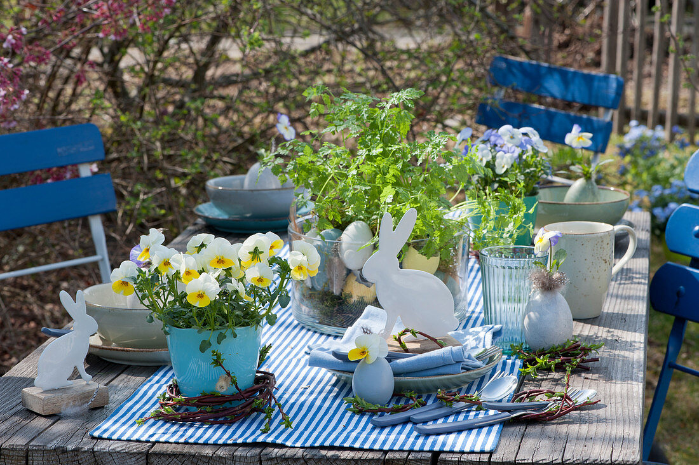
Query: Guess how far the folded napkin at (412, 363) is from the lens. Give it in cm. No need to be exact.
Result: 119
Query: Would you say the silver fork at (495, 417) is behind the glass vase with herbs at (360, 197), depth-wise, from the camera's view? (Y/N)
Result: N.
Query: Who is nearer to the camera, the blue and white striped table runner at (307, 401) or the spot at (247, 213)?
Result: blue and white striped table runner at (307, 401)
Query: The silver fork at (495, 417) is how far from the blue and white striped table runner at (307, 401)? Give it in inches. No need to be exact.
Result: 8
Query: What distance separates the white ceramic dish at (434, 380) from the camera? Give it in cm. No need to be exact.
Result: 118
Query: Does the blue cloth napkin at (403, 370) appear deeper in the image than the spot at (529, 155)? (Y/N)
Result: N.
